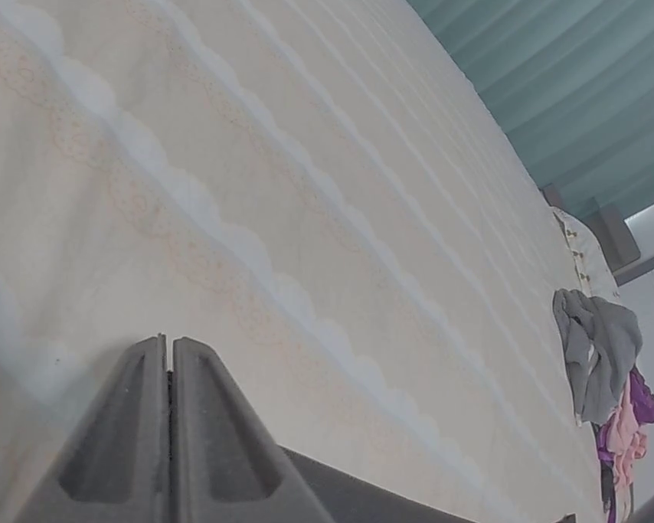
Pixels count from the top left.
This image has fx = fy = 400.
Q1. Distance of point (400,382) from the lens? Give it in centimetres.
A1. 21.1 centimetres

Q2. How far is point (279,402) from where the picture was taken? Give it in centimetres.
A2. 14.2 centimetres

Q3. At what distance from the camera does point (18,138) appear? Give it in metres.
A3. 0.085 metres

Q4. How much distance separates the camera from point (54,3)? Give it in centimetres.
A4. 10.3 centimetres

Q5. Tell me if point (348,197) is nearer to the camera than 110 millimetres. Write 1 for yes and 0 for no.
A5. 0

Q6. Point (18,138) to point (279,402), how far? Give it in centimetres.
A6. 12.1 centimetres

